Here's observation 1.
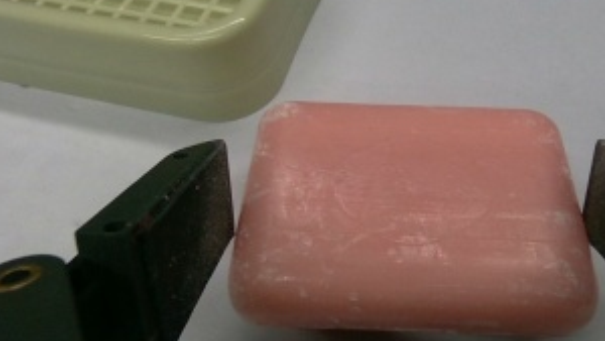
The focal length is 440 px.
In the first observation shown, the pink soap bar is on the right.
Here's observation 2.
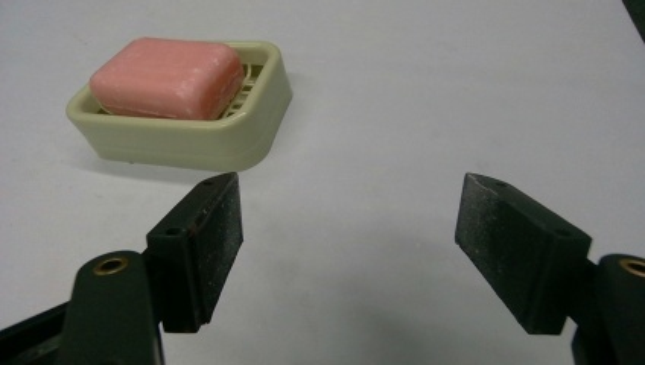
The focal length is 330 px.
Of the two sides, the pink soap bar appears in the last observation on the left.
